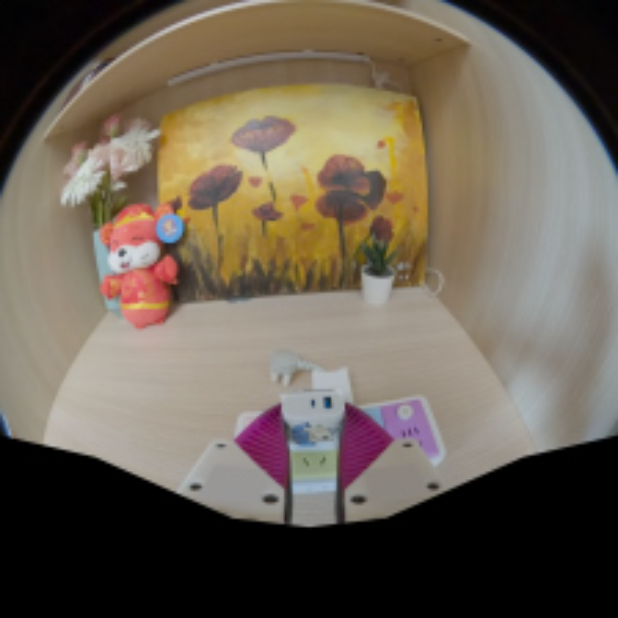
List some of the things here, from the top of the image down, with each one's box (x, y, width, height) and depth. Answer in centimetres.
- poppy flower painting: [157, 83, 271, 218]; 37.2 cm
- red plush toy: [99, 204, 80, 124]; 34.9 cm
- white potted plant: [356, 215, 41, 91]; 40.8 cm
- white power plug: [270, 350, 53, 36]; 26.4 cm
- purple power strip: [361, 397, 83, 67]; 19.4 cm

